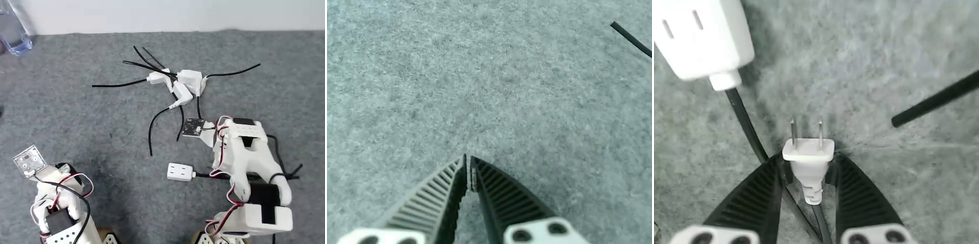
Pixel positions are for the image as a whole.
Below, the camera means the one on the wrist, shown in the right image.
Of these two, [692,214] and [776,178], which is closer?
[776,178]

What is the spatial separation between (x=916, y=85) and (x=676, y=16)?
0.09 metres

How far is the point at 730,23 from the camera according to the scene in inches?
3.04

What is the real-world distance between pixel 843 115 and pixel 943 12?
5.4 cm

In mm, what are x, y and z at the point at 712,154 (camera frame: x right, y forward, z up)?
(-56, 127, -19)

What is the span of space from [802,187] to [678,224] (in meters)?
0.10

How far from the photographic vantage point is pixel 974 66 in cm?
8.8

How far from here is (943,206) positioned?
4.79 inches

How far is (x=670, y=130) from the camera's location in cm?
12.4

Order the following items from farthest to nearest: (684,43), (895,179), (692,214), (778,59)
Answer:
(692,214), (895,179), (778,59), (684,43)

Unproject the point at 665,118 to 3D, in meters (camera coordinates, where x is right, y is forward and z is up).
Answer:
(-0.078, 0.121, 0.000)

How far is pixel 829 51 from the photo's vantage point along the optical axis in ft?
0.31

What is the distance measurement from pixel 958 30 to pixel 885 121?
0.04 metres

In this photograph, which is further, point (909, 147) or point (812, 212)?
point (812, 212)

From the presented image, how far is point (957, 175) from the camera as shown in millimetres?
112

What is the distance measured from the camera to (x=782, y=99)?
106 mm

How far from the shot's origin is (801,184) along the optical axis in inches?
4.55
